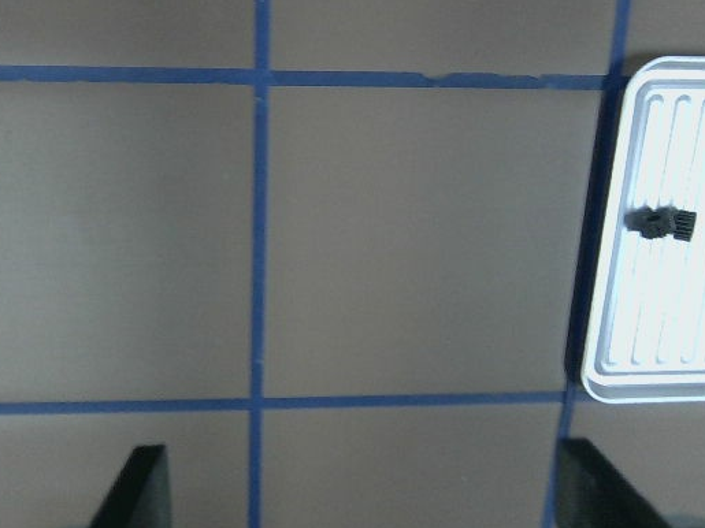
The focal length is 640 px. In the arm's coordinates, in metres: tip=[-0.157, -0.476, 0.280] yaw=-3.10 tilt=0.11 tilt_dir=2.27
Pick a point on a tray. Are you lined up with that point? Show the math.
Tray: at (691, 342)
Where the gripper would land: (301, 229)
Gap right in the picture ~ 0.299 m
Gap up in the picture ~ -0.101 m
Picture right, in the arm's axes = (cos(yaw), sin(yaw)) = (cos(-3.10), sin(-3.10)) = (-0.999, -0.042)
Picture up, in the arm's axes = (-sin(yaw), cos(yaw)) = (0.042, -0.999)
Move = gap right * picture right + gap up * picture up = 0.299 * (-0.999, -0.042) + (-0.101) * (0.042, -0.999) = (-0.303, 0.088) m
Goal = tip + move = (-0.157, -0.476) + (-0.303, 0.088) = (-0.460, -0.388) m
Distance to move = sqrt((-0.303)**2 + 0.088**2) = 0.316 m
Lined up (within 0.02 m)? 0.316 >= 0.02, so no
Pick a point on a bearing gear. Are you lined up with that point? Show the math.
Bearing gear: at (664, 222)
Where the gripper would land: (301, 229)
Gap right in the picture ~ 0.255 m
Gap up in the picture ~ -0.001 m
Picture right, in the arm's axes = (cos(yaw), sin(yaw)) = (cos(-3.10), sin(-3.10)) = (-0.999, -0.042)
Picture up, in the arm's axes = (-sin(yaw), cos(yaw)) = (0.042, -0.999)
Move = gap right * picture right + gap up * picture up = 0.255 * (-0.999, -0.042) + (-0.001) * (0.042, -0.999) = (-0.255, -0.010) m
Goal = tip + move = (-0.157, -0.476) + (-0.255, -0.010) = (-0.412, -0.486) m
Distance to move = sqrt((-0.255)**2 + (-0.010)**2) = 0.255 m
Lined up (within 0.02 m)? 0.255 >= 0.02, so no
